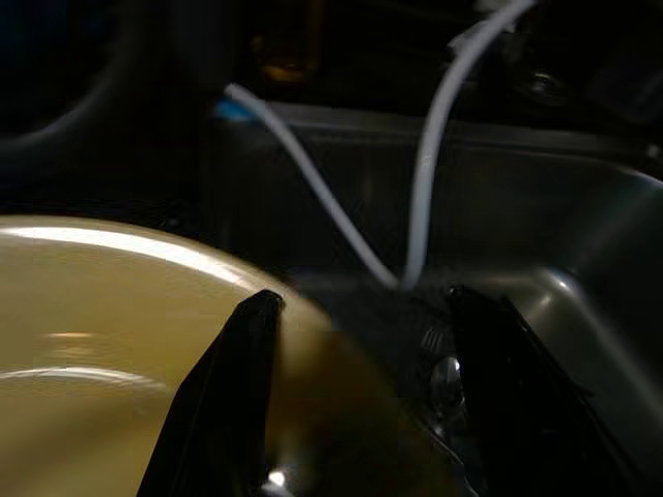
Tell me how far into the scene point [23, 133] sits, measured from the camera. (Unit: millimeters)
152 mm
Quick one: depth of point [319, 47] in millimeters?
397 mm
quick check: point [114, 303] or point [477, 41] closer to cam?
point [114, 303]
does point [501, 307] sit further than 200 mm away from the lens
Reply YES or NO.
NO
depth of point [350, 390]
(Unit: millimeters)
103 mm
depth from camera for point [485, 272]
(Unit: millimeters)
543 mm
